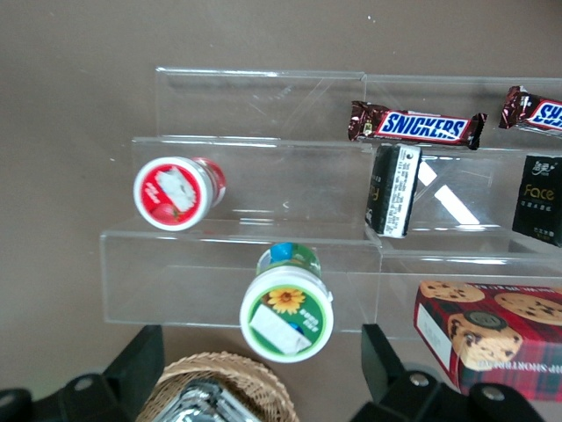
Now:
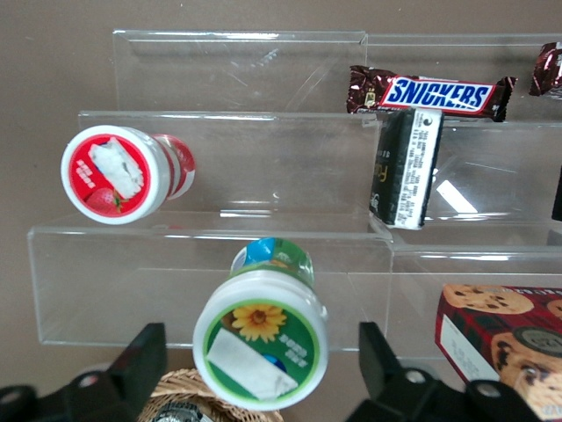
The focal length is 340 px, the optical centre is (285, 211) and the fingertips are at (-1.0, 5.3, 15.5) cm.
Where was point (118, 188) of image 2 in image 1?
[176, 204]
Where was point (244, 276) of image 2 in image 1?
[274, 270]
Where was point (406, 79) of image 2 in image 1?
[397, 113]
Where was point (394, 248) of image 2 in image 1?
[383, 252]
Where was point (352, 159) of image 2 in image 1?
[352, 179]
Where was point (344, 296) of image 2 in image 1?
[344, 290]
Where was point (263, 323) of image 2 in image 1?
[289, 301]
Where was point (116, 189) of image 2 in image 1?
[175, 204]
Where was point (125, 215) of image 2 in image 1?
[180, 224]
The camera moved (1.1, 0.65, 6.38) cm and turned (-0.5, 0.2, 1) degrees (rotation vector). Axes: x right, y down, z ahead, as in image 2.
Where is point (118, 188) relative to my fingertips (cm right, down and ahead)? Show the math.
In image 1: (176, 204)
Lens distortion: small
Corrected for the turn = (176, 204) rotated by (0.5, -0.2, -1) degrees = (175, 203)
Shift in x = 175 − 118 = 57 px
Pixels from centre = 175 − 285 = -110 px
Depth = (focal length × move right − pixels from centre × move ahead) / shift = (340 × 1.1 − (-110) × 6.38) / 57 = (374 − (-701.8)) / 57 = 1075.8 / 57 = 18.9 cm
Right of the camera = (x − centre x) × depth / focal length = (118 − 285) × 18.9 / 340 = -9.3 cm
Down from the camera = (y − centre y) × depth / focal length = (188 − 211) × 18.9 / 340 = -1.3 cm
Offset = (right, down, depth) − fingertips = (-9.3, -1.3, 18.9) − (-1.0, 5.3, 15.5) = (-8.3, -6.6, 3.4) cm
Would the fingertips close on that exact spot? no
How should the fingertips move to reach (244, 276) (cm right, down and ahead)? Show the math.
In image 1: (274, 270)
Lens distortion: small
Corrected for the turn = (274, 270) rotated by (0.5, -0.2, -1) degrees = (274, 267)
Shift in x = 274 − 244 = 30 px
Pixels from centre = 274 − 285 = -11 px
Depth = (focal length × move right − pixels from centre × move ahead) / shift = (340 × 1.1 − (-11) × 6.38) / 30 = (374 − (-70.18)) / 30 = 444.18 / 30 = 14.8 cm
Right of the camera = (x − centre x) × depth / focal length = (244 − 285) × 14.8 / 340 = -1.8 cm
Down from the camera = (y − centre y) × depth / focal length = (276 − 211) × 14.8 / 340 = 2.8 cm
Offset = (right, down, depth) − fingertips = (-1.8, 2.8, 14.8) − (-1.0, 5.3, 15.5) = (-0.8, -2.5, -0.7) cm
Would the fingertips close on that exact spot? no
